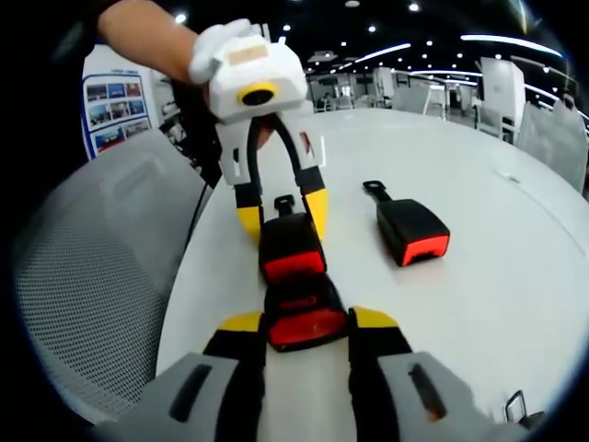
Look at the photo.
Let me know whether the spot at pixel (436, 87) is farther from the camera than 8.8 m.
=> No.
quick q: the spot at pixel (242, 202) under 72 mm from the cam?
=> No.
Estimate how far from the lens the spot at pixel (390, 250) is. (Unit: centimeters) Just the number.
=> 15.5
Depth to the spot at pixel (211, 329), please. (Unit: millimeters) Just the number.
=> 123
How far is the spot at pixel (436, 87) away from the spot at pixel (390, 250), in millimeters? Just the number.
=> 6670
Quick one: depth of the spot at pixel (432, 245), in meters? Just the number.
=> 0.120
